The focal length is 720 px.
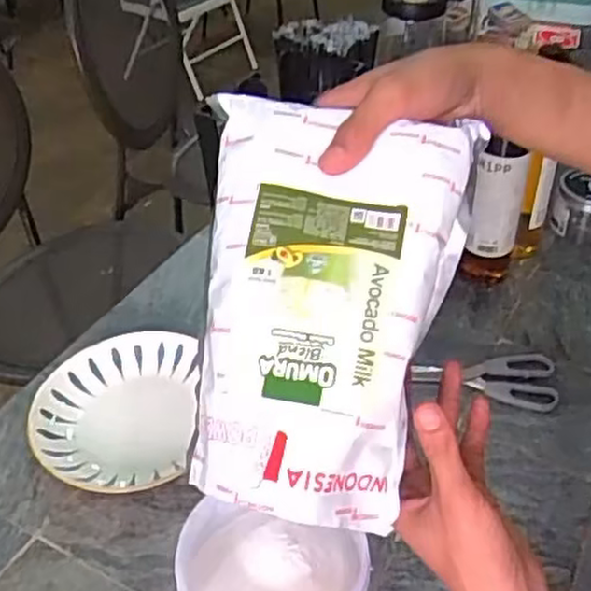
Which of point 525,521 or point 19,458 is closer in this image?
point 525,521

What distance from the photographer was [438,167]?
0.429m

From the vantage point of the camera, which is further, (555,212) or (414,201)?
(555,212)

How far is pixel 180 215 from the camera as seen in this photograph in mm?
1472

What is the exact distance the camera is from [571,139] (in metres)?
0.505

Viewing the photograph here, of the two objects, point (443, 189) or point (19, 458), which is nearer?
point (443, 189)

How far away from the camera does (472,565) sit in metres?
0.414

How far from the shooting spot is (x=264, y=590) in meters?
0.486

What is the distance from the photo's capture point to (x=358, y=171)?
43.1 centimetres

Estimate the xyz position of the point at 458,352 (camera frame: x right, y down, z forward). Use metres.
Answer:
(0.192, 0.066, 0.839)

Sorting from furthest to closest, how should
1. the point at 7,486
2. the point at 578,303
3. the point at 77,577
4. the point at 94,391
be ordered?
the point at 578,303 > the point at 94,391 > the point at 7,486 > the point at 77,577

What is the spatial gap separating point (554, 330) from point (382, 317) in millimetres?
549

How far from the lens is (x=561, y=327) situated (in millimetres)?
882

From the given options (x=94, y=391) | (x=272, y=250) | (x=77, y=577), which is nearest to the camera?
(x=272, y=250)

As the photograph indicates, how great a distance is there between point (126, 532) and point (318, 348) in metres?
0.395

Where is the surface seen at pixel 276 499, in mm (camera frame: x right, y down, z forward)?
(-9, 105, 376)

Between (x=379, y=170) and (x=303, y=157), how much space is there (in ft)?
0.152

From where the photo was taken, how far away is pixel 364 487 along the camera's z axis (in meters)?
0.404

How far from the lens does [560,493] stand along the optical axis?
69.9 cm

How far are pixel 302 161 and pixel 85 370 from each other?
47.7cm

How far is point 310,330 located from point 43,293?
43.25 inches

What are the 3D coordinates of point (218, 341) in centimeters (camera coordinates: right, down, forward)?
(-4.4, 2.6, 42.2)

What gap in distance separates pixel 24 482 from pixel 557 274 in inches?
27.38
